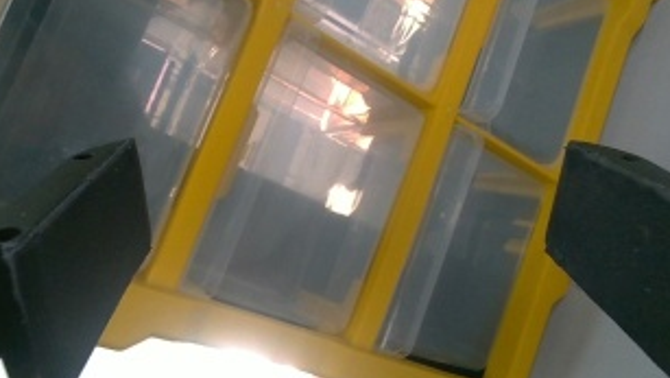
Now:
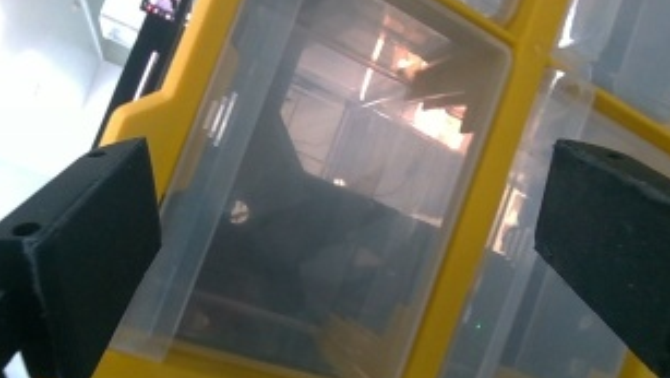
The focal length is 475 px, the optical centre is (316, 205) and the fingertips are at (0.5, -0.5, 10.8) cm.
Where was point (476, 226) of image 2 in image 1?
[221, 142]
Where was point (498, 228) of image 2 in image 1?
[243, 146]
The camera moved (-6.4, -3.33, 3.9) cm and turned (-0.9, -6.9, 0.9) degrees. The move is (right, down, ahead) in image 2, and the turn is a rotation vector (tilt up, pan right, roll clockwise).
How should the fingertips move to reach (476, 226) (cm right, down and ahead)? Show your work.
In image 1: (221, 142)
Lens distortion: small
Without the rotation = (221, 142) rotated by (0.9, 6.9, -0.9) degrees = (278, 137)
Shift in x = 278 - 476 = -198 px
Pixels from centre = 278 - 316 = -38 px
Depth = (focal length * move right - pixels from centre * move ahead) / shift = (475 * (-6.4) - (-38) * 3.9) / (-198) = (-3040 - (-148.2)) / (-198) = -2891.8 / (-198) = 14.6 cm
Right of the camera = (x - centre x) * depth / focal length = (476 - 316) * 14.6 / 475 = 4.9 cm
Down from the camera = (y - centre y) * depth / focal length = (226 - 205) * 14.6 / 475 = 0.6 cm
Offset = (right, down, depth) - fingertips = (4.9, 0.6, 14.6) - (0.5, -0.5, 10.8) = (4.4, 1.1, 3.8) cm
Between the fingers? no
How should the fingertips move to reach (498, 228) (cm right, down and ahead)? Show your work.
In image 1: (243, 146)
Lens distortion: small
Without the rotation = (243, 146) rotated by (0.9, 6.9, -0.9) degrees = (300, 140)
Shift in x = 300 - 498 = -198 px
Pixels from centre = 300 - 316 = -16 px
Depth = (focal length * move right - pixels from centre * move ahead) / shift = (475 * (-6.4) - (-16) * 3.9) / (-198) = (-3040 - (-62.4)) / (-198) = -2977.6 / (-198) = 15.0 cm
Right of the camera = (x - centre x) * depth / focal length = (498 - 316) * 15.0 / 475 = 5.7 cm
Down from the camera = (y - centre y) * depth / focal length = (228 - 205) * 15.0 / 475 = 0.7 cm
Offset = (right, down, depth) - fingertips = (5.7, 0.7, 15.0) - (0.5, -0.5, 10.8) = (5.2, 1.2, 4.2) cm
Between the fingers? no
